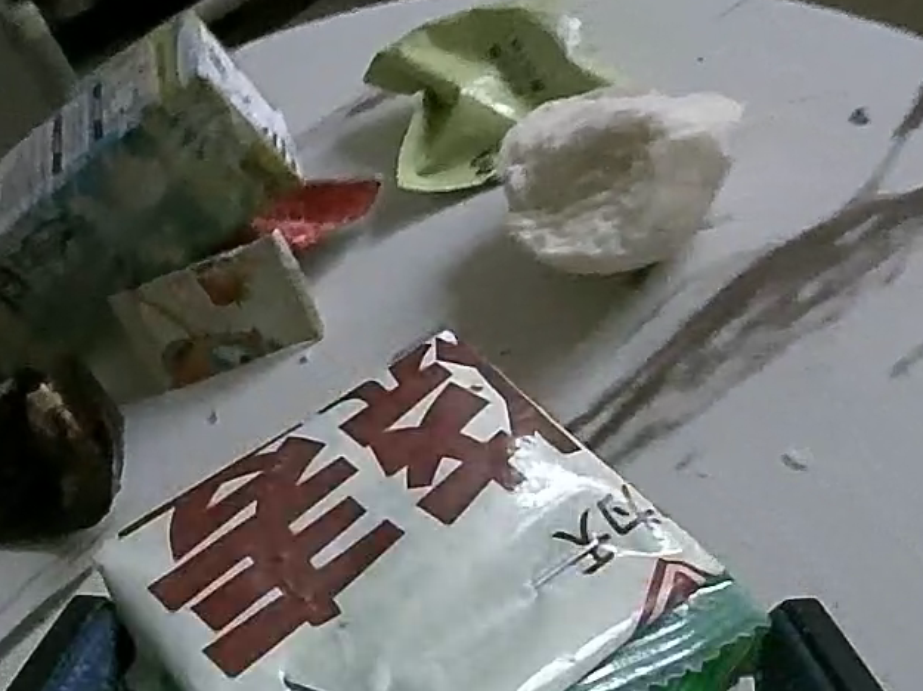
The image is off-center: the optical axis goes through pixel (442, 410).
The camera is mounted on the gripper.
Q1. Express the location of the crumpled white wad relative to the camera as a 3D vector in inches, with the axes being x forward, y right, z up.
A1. [7.9, 1.6, 1.7]

